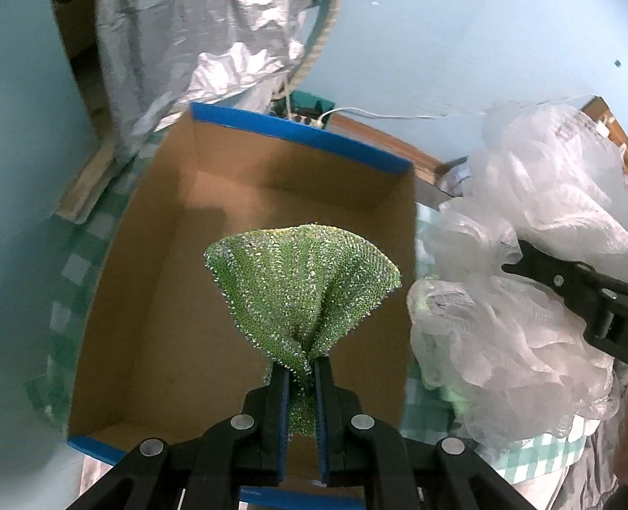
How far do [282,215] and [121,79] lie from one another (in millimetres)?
248

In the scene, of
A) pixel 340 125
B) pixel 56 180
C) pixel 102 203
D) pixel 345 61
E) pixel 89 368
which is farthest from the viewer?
pixel 340 125

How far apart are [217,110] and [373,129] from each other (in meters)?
1.282

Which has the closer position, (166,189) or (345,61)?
(166,189)

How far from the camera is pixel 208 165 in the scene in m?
0.315

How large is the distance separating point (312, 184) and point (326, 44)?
104.2 centimetres

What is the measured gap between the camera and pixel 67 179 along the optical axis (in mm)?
241

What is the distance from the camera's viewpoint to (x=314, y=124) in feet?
4.076

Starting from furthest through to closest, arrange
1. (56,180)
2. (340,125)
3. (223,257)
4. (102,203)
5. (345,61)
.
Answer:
(340,125)
(345,61)
(102,203)
(56,180)
(223,257)

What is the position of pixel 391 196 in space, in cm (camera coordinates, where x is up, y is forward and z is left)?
(6.3, 30.3, -8.2)

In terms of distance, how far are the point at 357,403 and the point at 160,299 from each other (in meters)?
0.252

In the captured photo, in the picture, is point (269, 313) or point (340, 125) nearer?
point (269, 313)

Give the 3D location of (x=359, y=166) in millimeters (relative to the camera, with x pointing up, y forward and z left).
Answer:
(89, 286, -46)

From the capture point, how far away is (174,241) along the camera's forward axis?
295mm

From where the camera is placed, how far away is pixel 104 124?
289 millimetres

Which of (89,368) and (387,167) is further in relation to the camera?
(387,167)

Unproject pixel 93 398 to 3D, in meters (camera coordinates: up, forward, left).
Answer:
(-0.104, 0.157, 0.167)

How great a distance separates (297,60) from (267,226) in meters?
0.364

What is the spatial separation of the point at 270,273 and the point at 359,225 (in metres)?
0.258

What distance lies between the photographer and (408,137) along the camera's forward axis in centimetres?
134.5

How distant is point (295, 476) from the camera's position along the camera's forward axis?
0.200 meters

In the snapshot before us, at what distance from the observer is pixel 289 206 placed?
1.117ft

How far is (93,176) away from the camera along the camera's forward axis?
0.861 ft
